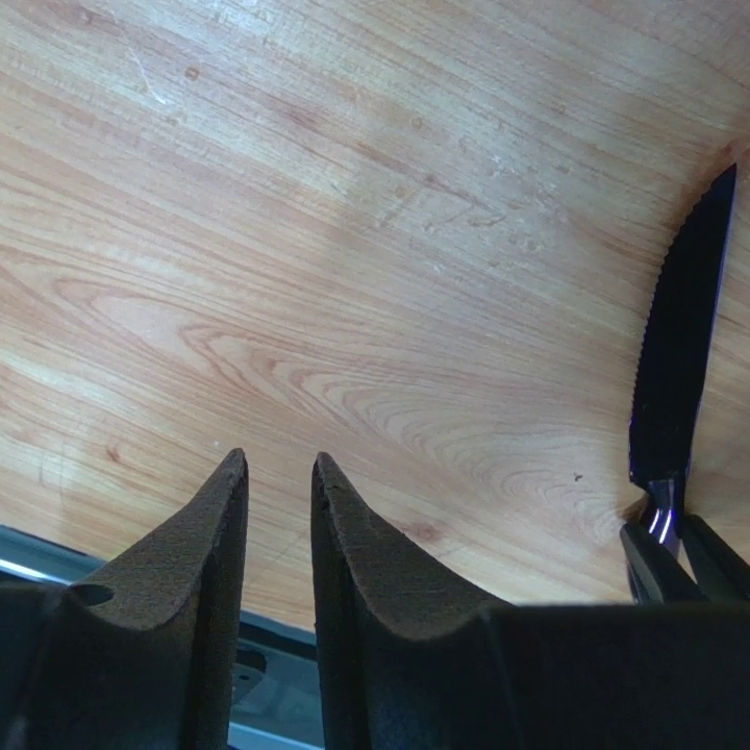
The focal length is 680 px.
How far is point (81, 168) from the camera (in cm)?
18.5
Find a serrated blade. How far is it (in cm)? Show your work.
Position in the image: (677, 334)
Edge pixels: (641, 348), (706, 359)
Size in pixels = sqrt((706 - 641)**2 + (359 - 348)**2) = 66 px
Physical size ~ 1.9 cm
Depth = focal length * physical size / size in pixels = 680 * 1.9 / 66 = 19.6 cm
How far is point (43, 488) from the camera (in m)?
0.30
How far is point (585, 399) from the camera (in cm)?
21.7
